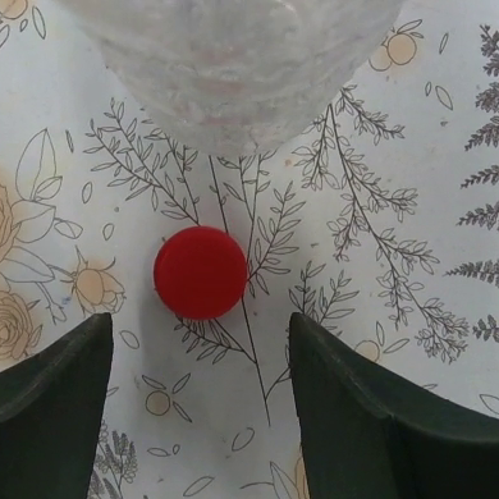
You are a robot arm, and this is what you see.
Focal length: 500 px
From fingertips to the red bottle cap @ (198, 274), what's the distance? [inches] 0.9 in.
